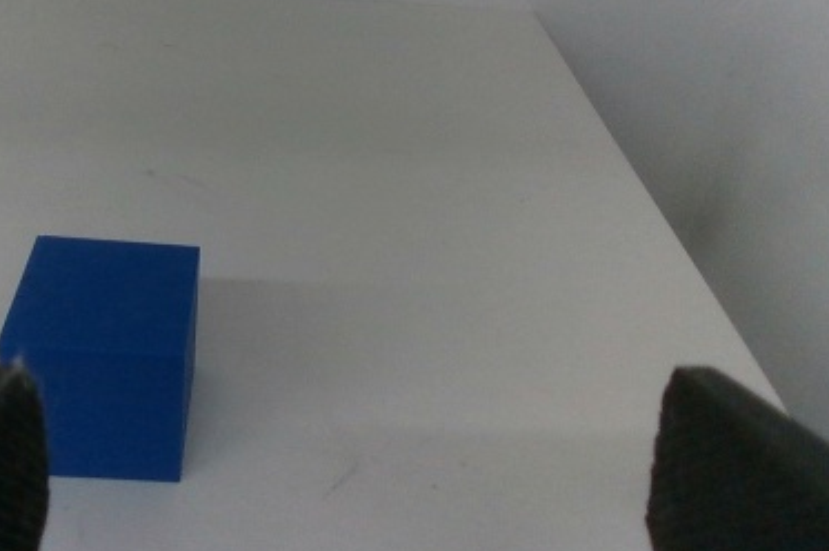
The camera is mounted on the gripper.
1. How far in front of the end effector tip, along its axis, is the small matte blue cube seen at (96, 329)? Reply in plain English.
Ignoring sideways offset, the small matte blue cube seen at (96, 329) is ahead of the fingertips along the approach axis by 14.1 centimeters.
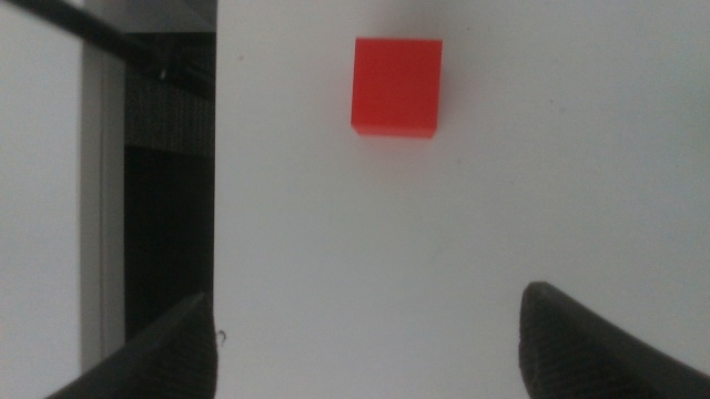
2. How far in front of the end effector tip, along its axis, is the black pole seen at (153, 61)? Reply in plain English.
Ignoring sideways offset, the black pole seen at (153, 61) is ahead of the fingertips along the approach axis by 30.3 centimeters.
